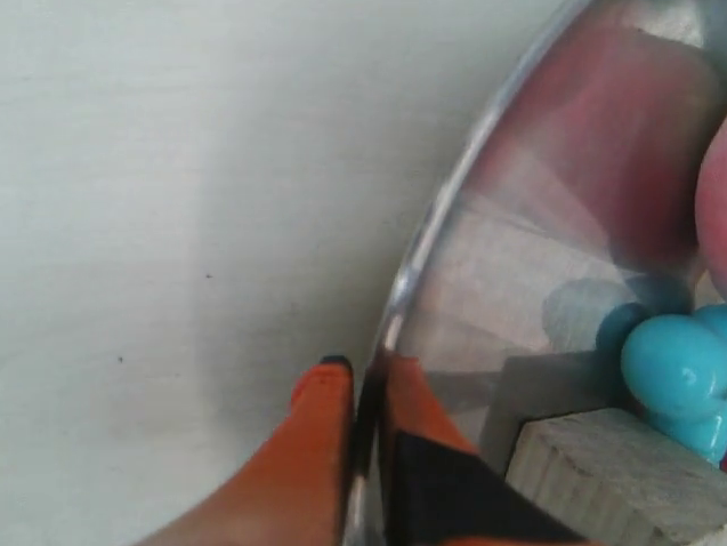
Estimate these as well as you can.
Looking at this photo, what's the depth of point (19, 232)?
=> Estimated at 12.7 centimetres.
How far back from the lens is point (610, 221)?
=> Around 15.4 centimetres.
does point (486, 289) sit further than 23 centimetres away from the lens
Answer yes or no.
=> no
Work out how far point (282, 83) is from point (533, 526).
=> About 12.0 centimetres, straight-line.
